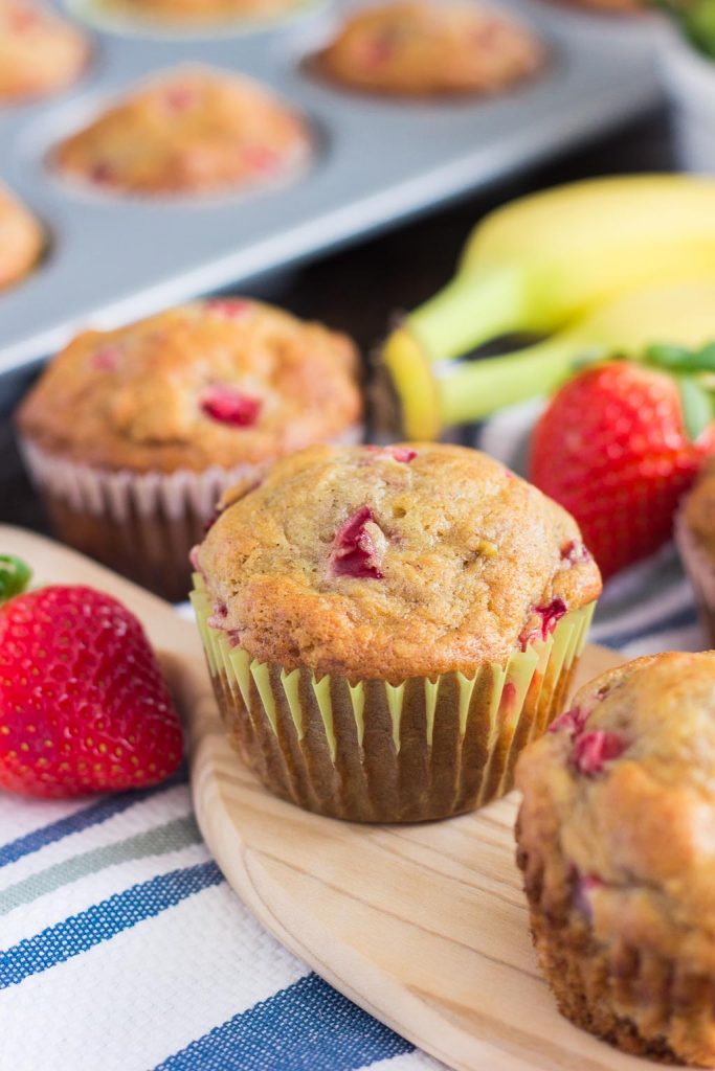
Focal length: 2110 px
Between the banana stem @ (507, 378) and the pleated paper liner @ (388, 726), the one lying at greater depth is the banana stem.
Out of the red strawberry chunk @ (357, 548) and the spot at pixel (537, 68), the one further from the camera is the spot at pixel (537, 68).
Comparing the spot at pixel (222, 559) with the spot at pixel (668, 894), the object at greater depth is the spot at pixel (222, 559).
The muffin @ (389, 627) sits 370 mm from the camera.
